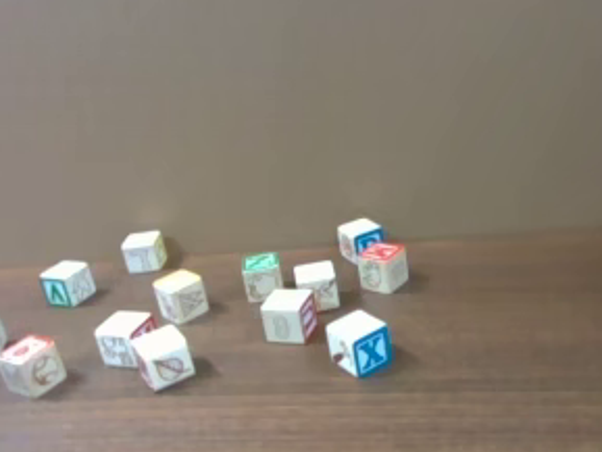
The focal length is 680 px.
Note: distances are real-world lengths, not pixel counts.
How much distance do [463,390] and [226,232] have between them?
0.328 meters

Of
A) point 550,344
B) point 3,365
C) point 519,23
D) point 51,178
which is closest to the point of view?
point 550,344

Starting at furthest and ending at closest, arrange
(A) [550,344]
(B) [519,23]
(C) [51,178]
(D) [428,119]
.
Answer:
(C) [51,178]
(D) [428,119]
(B) [519,23]
(A) [550,344]

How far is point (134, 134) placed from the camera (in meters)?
0.654

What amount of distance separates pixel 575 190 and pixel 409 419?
30.3 centimetres

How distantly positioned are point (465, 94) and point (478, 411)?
0.293 m

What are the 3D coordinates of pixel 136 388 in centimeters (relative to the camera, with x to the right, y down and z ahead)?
(-11.2, 11.3, 48.1)

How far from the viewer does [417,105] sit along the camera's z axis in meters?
0.588

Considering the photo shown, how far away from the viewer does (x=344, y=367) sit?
45.8 cm

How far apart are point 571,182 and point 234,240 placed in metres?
0.324

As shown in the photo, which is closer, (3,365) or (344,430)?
(344,430)

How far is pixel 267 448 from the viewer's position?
15.65 inches

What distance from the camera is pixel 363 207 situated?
2.085 feet

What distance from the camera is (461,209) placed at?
616mm

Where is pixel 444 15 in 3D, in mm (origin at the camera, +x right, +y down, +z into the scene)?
(120, -174, 555)

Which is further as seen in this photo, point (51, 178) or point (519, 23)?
point (51, 178)

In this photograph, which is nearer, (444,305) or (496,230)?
(444,305)

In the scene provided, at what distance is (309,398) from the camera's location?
43.4cm

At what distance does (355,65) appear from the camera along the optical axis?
58.7 cm

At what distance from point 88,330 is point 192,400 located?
16.2 cm

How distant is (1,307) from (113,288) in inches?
3.96

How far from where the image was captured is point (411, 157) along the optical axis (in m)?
0.607

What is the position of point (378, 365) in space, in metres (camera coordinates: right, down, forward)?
(0.053, 0.094, 0.451)
